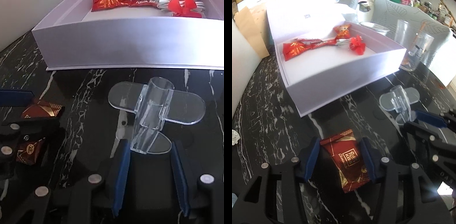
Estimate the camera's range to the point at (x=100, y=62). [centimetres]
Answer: 19.0 cm
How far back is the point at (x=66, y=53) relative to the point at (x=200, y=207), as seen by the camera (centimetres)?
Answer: 13.0 cm
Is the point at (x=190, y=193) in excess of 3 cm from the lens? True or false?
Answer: true
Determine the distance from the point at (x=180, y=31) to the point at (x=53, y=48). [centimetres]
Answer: 13.6 cm
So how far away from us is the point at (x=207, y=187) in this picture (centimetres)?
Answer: 6.3 cm
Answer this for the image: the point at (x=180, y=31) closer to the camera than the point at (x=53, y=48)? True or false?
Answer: true
